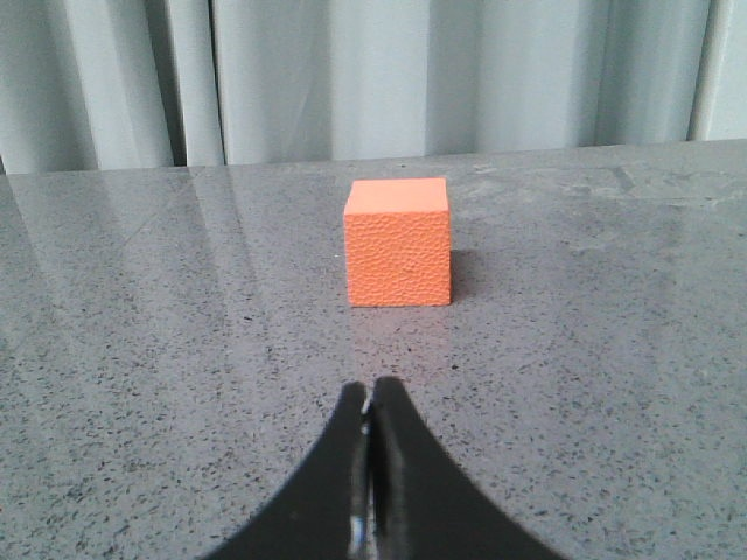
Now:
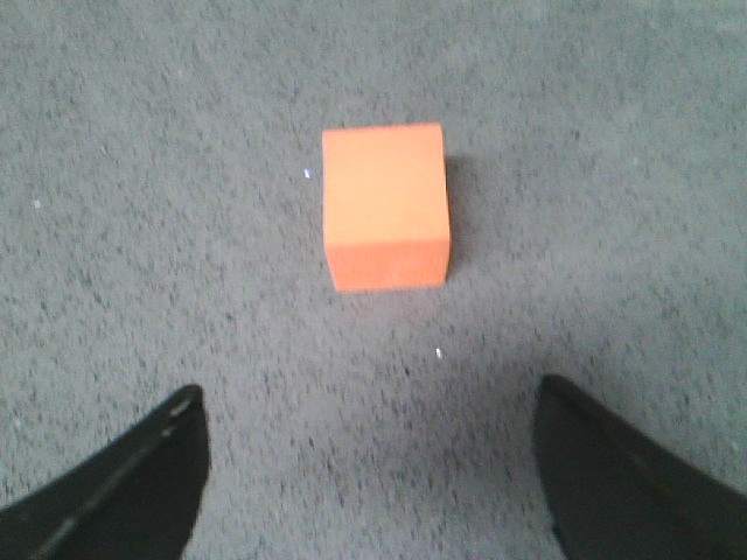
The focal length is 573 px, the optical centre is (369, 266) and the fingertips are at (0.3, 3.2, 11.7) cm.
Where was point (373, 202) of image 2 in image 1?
[387, 199]
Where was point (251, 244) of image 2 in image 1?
[279, 285]
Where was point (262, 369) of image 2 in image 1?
[267, 345]
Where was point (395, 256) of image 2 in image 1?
[403, 238]
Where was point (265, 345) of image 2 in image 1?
[275, 333]
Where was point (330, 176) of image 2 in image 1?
[356, 192]
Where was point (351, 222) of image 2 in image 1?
[369, 206]
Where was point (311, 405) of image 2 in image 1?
[309, 366]
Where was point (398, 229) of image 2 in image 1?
[406, 207]
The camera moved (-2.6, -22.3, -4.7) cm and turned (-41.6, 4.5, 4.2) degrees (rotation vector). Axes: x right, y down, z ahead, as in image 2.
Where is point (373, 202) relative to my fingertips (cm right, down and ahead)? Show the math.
Match in image 1: (387, 199)
Lens distortion: small
With the camera's turn undone = (387, 199) rotated by (41.6, -4.5, -4.2) degrees = (309, -377)
Shift in y = -377 - 202 = -579 px
Pixels from centre = -377 - 266 = -643 px
Depth = (focal length · move down - pixels from centre · move ahead) / shift = (573 · (-22.3) - (-643) · (-4.7)) / (-579) = (-12777.9 - 3022.1) / (-579) = -15800 / (-579) = 27.3 cm
Right of the camera = (x - centre x) · depth / focal length = (373 - 369) · 27.3 / 573 = 0.2 cm
Down from the camera = (y - centre y) · depth / focal length = (202 - 266) · 27.3 / 573 = -3.0 cm
Offset = (right, down, depth) - fingertips = (0.2, -3.0, 27.3) - (0.3, 3.2, 11.7) = (-0.1, -6.2, 15.6) cm
Between the fingers? no
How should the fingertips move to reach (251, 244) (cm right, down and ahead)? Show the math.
Match in image 1: (279, 285)
Lens distortion: small
With the camera's turn undone = (279, 285) rotated by (41.6, -4.5, -4.2) degrees = (179, -202)
Shift in y = -202 - 244 = -446 px
Pixels from centre = -202 - 266 = -468 px
Depth = (focal length · move down - pixels from centre · move ahead) / shift = (573 · (-22.3) - (-468) · (-4.7)) / (-446) = (-12777.9 - 2199.6) / (-446) = -14977.5 / (-446) = 33.6 cm
Right of the camera = (x - centre x) · depth / focal length = (251 - 369) · 33.6 / 573 = -6.9 cm
Down from the camera = (y - centre y) · depth / focal length = (244 - 266) · 33.6 / 573 = -1.3 cm
Offset = (right, down, depth) - fingertips = (-6.9, -1.3, 33.6) - (0.3, 3.2, 11.7) = (-7.2, -4.5, 21.9) cm
Between the fingers? no
